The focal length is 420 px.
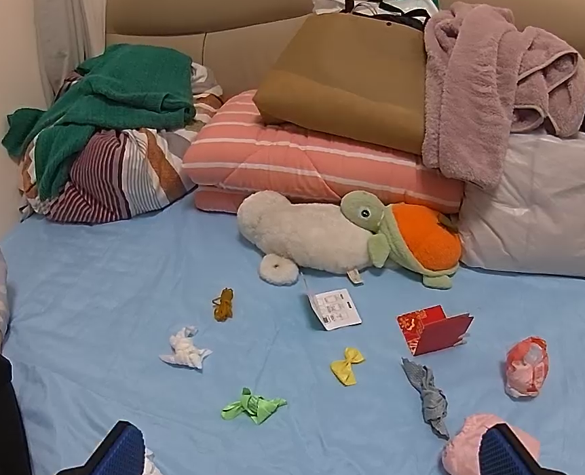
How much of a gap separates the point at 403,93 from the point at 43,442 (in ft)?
2.974

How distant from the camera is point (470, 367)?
61.0 cm

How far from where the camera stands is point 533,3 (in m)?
0.903

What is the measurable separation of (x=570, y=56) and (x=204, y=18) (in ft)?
3.491

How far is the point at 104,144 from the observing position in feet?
3.064

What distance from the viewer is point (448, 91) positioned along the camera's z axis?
71.9 centimetres

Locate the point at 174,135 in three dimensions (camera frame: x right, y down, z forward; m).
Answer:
(-0.304, -0.273, 1.041)

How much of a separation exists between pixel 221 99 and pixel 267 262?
0.682m

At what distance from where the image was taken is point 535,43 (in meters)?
0.689

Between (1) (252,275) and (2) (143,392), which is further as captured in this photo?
(1) (252,275)

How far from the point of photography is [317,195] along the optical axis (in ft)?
2.815

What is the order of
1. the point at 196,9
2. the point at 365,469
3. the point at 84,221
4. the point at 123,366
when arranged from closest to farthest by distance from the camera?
the point at 365,469 → the point at 123,366 → the point at 84,221 → the point at 196,9

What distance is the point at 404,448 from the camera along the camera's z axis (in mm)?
507

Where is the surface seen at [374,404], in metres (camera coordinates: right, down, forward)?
(0.120, 0.242, 0.570)

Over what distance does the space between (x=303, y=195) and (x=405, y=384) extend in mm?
439

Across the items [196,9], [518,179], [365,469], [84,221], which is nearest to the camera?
[365,469]

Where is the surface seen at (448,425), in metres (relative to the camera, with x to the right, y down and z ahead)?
(0.228, 0.265, 0.530)

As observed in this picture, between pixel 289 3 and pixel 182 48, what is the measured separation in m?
0.390

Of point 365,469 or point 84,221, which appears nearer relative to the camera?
point 365,469

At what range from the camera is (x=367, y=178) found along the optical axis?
826mm

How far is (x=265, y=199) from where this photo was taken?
850 millimetres

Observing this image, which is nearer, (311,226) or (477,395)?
(477,395)

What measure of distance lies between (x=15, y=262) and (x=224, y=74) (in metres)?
0.842
